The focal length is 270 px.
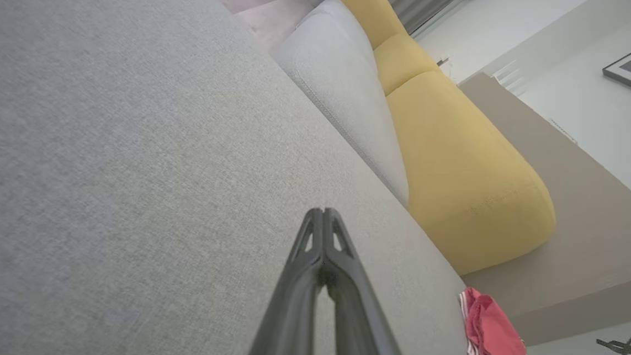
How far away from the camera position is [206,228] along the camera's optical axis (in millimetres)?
189

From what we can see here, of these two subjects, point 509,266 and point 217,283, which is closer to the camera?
point 217,283

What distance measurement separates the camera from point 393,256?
0.38 metres

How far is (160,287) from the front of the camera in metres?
0.15

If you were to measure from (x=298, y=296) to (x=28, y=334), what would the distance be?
0.14 metres

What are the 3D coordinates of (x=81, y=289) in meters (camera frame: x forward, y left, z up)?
(0.128, 0.116, -0.055)

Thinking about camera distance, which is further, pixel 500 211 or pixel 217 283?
pixel 500 211

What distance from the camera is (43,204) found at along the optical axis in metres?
0.13

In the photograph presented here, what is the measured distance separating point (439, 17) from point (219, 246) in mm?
3665

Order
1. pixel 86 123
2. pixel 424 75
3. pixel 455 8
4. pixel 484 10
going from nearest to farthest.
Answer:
pixel 86 123 → pixel 424 75 → pixel 484 10 → pixel 455 8

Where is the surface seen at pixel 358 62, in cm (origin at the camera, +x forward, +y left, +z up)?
(117.1, -18.4, 49.1)

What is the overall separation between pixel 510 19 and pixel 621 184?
1.71m

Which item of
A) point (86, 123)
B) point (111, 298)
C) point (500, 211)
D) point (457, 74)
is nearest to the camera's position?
point (111, 298)

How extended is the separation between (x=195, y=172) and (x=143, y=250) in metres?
0.07

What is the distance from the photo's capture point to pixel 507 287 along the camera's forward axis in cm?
81.1

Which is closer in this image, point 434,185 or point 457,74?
point 434,185

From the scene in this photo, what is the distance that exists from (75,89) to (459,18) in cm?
322.4

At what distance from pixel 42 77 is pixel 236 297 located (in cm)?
18.0

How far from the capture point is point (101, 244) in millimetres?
141

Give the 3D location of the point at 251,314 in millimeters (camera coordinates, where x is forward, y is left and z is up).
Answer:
(184, 45, -96)

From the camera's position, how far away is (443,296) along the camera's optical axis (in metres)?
0.46

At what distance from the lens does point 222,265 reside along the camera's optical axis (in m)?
0.18

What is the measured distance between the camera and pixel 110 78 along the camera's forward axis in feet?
0.62
